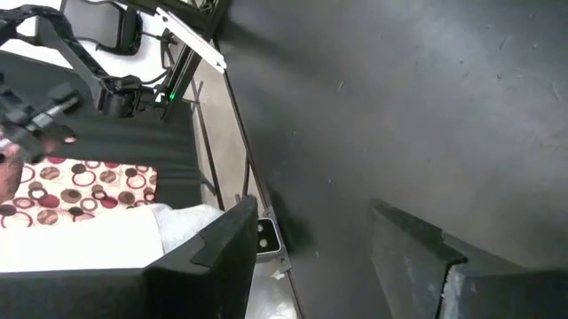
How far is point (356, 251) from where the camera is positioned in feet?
0.87

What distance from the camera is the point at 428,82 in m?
0.23

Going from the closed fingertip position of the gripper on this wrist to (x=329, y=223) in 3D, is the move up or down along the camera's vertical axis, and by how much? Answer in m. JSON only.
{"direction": "down", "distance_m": 0.047}

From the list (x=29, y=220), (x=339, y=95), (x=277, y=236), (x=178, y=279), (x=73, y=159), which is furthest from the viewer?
(x=73, y=159)

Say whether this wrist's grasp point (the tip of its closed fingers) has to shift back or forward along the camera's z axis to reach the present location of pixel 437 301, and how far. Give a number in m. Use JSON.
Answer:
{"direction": "back", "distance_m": 0.047}

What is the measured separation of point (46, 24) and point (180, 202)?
180.1cm

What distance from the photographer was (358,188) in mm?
272

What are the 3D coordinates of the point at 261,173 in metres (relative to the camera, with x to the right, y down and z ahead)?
(-0.039, 0.019, 0.399)

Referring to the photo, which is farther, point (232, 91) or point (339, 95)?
point (232, 91)

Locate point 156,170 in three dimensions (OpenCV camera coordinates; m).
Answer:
(-1.016, 0.086, 2.191)

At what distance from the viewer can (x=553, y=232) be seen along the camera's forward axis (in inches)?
6.49

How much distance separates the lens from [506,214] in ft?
0.60

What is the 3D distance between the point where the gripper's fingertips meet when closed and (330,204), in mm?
192

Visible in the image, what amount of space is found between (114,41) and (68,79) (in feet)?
3.50

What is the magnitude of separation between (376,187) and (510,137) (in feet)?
0.34

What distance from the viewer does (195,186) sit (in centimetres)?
232.2

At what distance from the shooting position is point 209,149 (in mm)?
2312

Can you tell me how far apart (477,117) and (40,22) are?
70.1 centimetres

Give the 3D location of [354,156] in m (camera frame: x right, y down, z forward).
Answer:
(0.063, -0.003, 0.279)

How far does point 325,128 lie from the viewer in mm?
314

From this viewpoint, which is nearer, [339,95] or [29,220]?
[339,95]

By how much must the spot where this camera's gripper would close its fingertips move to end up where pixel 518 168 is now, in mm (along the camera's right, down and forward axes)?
(134, -12, 71)

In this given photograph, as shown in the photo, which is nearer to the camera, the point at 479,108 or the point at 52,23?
the point at 479,108

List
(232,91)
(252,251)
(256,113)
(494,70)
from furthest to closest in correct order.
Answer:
(232,91) > (256,113) > (494,70) > (252,251)

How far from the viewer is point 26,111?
0.42 meters

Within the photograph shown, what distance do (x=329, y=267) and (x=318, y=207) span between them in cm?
6.1

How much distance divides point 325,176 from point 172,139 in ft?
7.63
